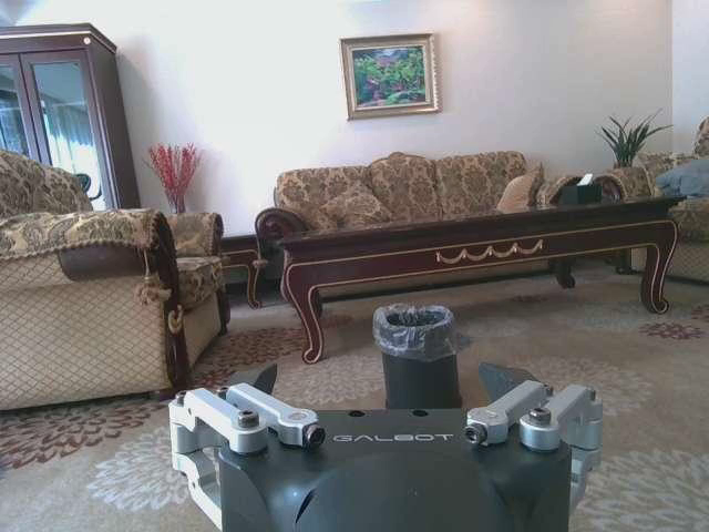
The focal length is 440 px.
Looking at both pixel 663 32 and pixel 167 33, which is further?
pixel 663 32

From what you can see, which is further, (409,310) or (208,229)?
(208,229)

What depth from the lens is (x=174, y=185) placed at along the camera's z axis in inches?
136.88

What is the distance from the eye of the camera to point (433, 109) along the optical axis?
3.759m

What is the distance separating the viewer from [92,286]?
143.1 centimetres

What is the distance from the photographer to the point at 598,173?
3.850m

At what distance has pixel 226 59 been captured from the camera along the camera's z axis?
356.0 centimetres

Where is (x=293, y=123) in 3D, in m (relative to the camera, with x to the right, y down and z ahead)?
(-0.536, -1.252, 3.676)

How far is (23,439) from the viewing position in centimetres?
134.1

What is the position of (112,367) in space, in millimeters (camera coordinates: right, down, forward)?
(-830, 323, 1474)

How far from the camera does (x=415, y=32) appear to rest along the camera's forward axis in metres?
3.677

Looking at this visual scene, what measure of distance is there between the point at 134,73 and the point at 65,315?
2828mm

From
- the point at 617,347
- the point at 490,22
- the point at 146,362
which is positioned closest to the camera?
the point at 146,362

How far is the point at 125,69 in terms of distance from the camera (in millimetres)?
3492

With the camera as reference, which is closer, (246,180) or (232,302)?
(232,302)

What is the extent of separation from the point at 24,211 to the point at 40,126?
6.274 ft

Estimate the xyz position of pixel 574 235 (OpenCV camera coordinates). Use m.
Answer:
(0.914, -0.154, 1.828)

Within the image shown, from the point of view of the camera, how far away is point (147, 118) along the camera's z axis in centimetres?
355.5

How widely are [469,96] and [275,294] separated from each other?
2.371 meters

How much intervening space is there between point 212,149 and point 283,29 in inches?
45.02

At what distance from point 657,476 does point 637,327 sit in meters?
1.058

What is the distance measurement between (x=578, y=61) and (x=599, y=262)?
191.1 cm

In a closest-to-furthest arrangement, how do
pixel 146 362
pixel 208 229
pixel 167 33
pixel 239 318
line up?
pixel 146 362 → pixel 208 229 → pixel 239 318 → pixel 167 33
